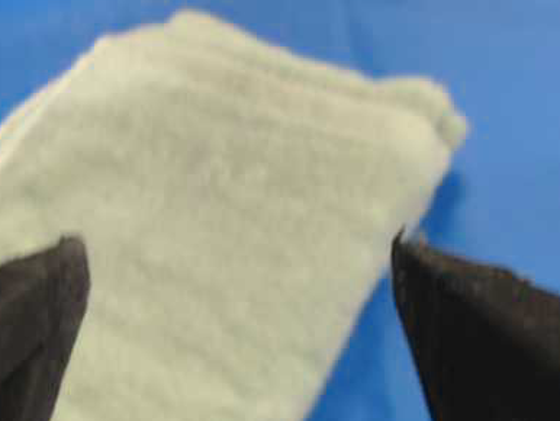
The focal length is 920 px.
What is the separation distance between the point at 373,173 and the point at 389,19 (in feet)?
0.432

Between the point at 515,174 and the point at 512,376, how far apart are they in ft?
1.144

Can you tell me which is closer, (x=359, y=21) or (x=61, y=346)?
(x=61, y=346)

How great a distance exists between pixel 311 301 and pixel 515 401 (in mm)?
268

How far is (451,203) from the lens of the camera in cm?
44.4

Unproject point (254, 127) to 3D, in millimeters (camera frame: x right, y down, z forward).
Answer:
(-11, -38, 417)

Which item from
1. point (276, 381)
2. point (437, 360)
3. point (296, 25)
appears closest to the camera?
point (437, 360)

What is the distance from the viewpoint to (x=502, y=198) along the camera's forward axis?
444mm

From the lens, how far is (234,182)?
403mm

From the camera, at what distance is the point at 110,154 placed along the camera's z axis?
412mm

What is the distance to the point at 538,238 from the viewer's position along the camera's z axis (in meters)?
0.432

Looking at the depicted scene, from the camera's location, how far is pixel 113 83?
0.434 metres

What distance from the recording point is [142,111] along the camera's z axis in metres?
0.424

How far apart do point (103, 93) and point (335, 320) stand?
15.4 centimetres

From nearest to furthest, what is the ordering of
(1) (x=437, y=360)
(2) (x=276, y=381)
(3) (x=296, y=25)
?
(1) (x=437, y=360), (2) (x=276, y=381), (3) (x=296, y=25)

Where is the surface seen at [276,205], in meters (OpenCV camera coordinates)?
(-0.002, -0.002, 0.397)

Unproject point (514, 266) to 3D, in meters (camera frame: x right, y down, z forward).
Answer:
(0.106, 0.025, 0.426)

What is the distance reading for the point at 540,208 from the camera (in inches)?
17.32

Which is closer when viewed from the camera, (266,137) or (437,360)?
(437,360)

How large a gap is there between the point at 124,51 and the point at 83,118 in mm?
47

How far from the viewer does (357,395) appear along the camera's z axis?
39.7cm

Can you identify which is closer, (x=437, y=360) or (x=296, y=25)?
(x=437, y=360)

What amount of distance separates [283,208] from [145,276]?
0.066 m
